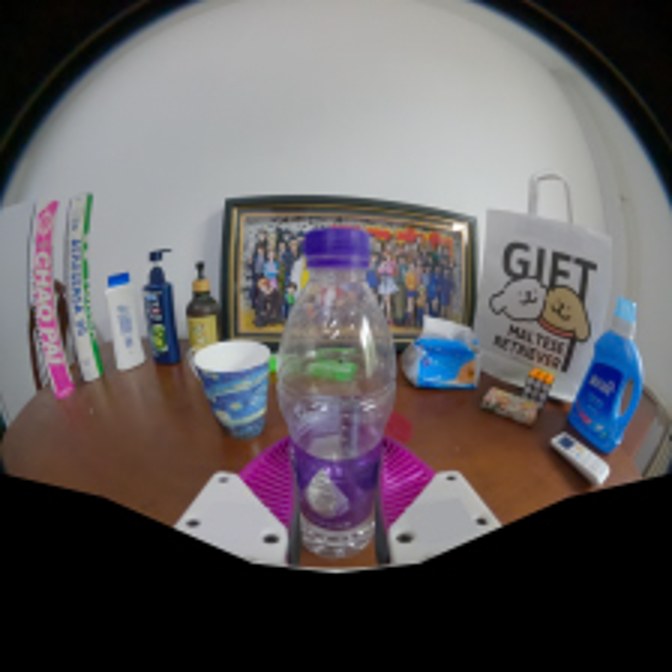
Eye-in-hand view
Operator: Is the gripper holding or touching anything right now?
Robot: A clear plastic bottle with a purple cap is between the gripper's jaws.
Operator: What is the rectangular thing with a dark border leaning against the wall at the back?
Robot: It is a framed picture showing a large group of people.
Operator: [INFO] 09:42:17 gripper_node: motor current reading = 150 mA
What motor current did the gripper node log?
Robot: 150 mA
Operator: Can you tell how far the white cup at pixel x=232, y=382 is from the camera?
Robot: About 25.4cm
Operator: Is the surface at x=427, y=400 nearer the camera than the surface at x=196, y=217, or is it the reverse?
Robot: The surface at x=427, y=400
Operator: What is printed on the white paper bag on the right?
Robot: Two cartoon dogs and black lettering
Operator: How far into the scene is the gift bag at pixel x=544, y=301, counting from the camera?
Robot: About 37.8cm
